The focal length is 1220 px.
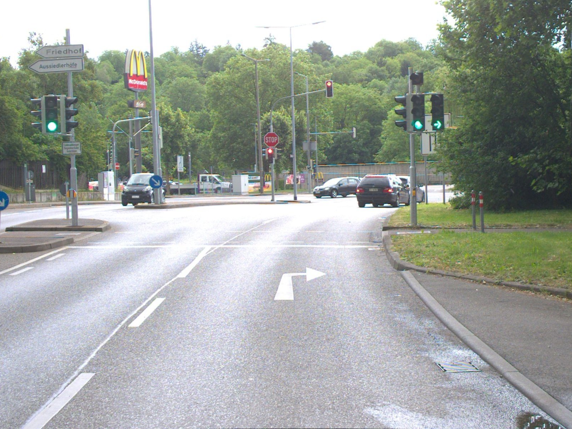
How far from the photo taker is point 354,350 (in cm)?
1148

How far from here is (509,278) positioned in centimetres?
1651

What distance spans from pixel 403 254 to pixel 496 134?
19.2 meters

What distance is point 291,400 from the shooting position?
889 centimetres

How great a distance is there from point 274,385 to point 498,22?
27.9 m

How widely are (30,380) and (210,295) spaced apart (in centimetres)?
662

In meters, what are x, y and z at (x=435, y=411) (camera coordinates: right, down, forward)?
(1.06, 1.38, 8.62)

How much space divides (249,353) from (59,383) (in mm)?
2215

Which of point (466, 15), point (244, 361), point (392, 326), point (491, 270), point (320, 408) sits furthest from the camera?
point (466, 15)

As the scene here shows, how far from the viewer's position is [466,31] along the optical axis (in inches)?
1527

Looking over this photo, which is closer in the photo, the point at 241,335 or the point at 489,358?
the point at 489,358

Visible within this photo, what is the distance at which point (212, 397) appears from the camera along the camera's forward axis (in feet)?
29.6

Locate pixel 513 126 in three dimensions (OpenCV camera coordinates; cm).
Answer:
(712, -275, 3832)

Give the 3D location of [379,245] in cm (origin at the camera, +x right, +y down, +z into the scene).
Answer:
(198, 66, 2601)

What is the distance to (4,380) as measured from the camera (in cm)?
965

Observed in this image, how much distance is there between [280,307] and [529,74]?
25022 mm

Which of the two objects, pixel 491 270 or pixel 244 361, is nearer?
pixel 244 361

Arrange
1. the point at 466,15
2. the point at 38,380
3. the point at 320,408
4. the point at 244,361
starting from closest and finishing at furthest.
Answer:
the point at 320,408, the point at 38,380, the point at 244,361, the point at 466,15

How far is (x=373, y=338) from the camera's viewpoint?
12344 millimetres

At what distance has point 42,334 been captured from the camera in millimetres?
12484

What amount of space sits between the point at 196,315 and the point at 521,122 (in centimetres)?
2755

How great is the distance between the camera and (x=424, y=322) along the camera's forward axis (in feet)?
43.9

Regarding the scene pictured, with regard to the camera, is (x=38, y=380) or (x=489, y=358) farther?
(x=489, y=358)
